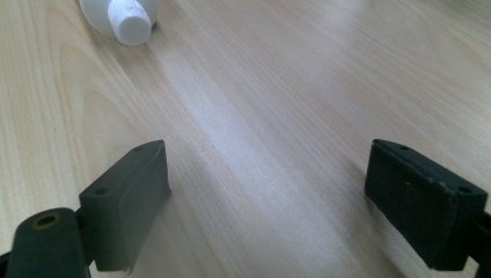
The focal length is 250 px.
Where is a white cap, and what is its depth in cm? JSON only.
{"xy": [126, 14], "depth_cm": 12.7}
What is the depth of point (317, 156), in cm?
11.4
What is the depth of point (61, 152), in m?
0.11
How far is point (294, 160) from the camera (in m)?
0.11
